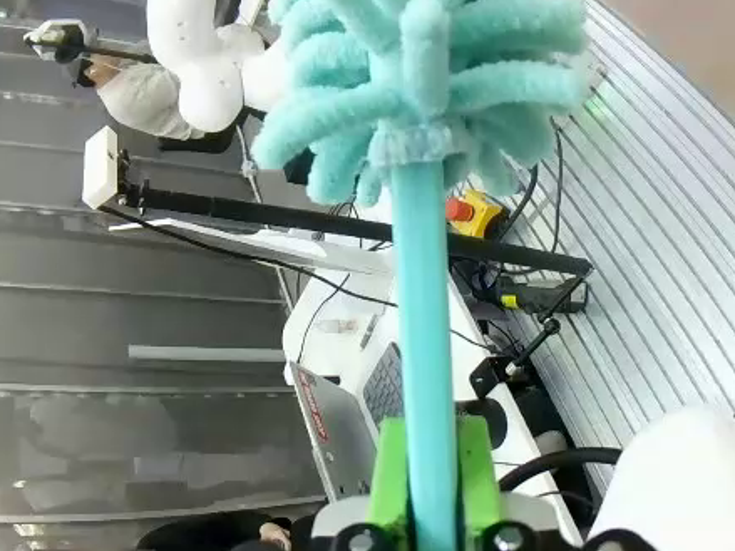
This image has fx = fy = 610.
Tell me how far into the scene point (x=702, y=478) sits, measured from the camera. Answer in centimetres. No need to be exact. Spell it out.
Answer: thirty-two centimetres
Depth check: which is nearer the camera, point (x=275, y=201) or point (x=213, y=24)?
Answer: point (x=213, y=24)
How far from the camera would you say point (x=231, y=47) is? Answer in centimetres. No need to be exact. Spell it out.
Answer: ninety-six centimetres
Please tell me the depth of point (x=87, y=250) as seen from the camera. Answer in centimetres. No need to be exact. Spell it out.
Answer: three hundred fifteen centimetres
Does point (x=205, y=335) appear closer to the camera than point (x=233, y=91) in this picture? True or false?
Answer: false
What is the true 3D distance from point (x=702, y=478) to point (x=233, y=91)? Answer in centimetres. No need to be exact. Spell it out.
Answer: eighty-seven centimetres
